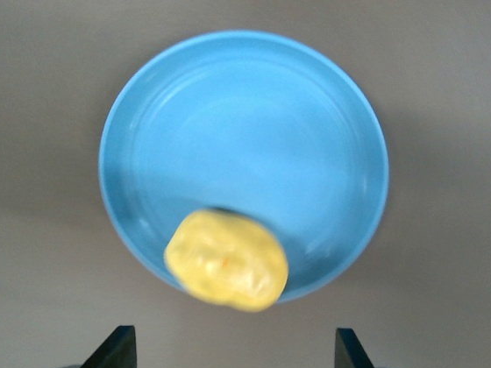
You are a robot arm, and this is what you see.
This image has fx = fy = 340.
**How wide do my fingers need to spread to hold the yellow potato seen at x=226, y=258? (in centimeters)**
8.8 cm

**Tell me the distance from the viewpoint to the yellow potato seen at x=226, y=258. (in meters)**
0.237 m

